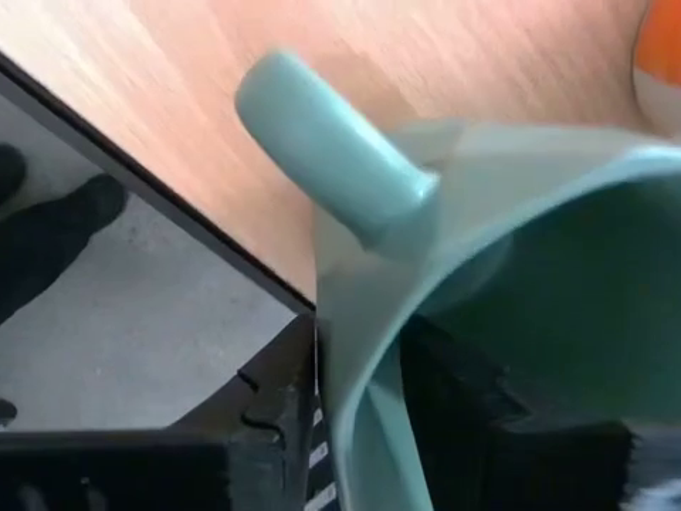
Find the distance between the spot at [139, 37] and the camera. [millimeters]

125 millimeters

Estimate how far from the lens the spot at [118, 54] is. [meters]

0.126 meters

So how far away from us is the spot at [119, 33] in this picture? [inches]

4.9 inches

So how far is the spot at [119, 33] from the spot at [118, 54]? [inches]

0.2 inches

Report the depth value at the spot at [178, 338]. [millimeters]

989 millimeters

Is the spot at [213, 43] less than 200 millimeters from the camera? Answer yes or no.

yes

